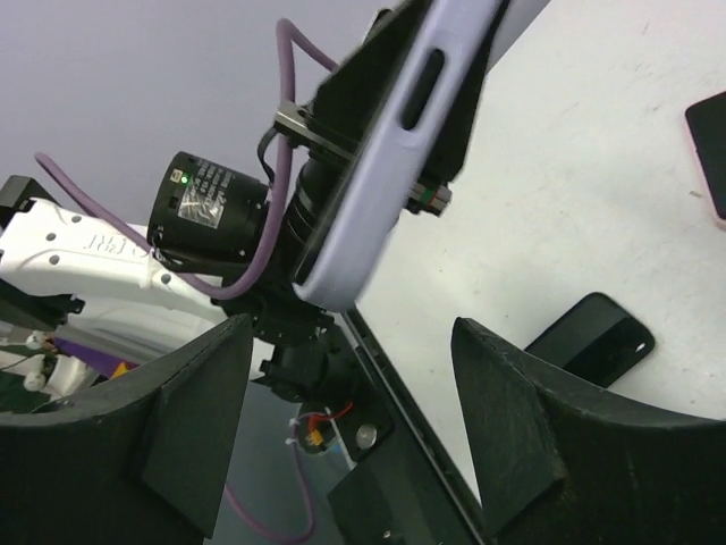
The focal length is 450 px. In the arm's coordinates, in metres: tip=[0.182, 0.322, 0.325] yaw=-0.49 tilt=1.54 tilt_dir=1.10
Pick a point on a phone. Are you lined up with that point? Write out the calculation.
Phone: at (596, 341)
Going straight down, the gripper lands at: (629, 490)
Error right in the picture ≈ 0.017 m (as if seen from straight overhead; perspective puts the point's pixel left of the landing spot)
Error up in the picture ≈ 0.120 m
Picture right, in the arm's axes = (cos(yaw), sin(yaw)) = (cos(-0.49), sin(-0.49)) = (0.882, -0.471)
Picture up, in the arm's axes = (-sin(yaw), cos(yaw)) = (0.471, 0.882)
Move = error right × picture right + error up × picture up = 0.017 × (0.882, -0.471) + 0.120 × (0.471, 0.882) = (0.072, 0.098) m
Goal = tip + move = (0.182, 0.322) + (0.072, 0.098) = (0.254, 0.420) m
Length of the move = √(0.072² + 0.098²) = 0.122 m
Lined up (within 0.02 m)? 0.122 ≥ 0.02, so no
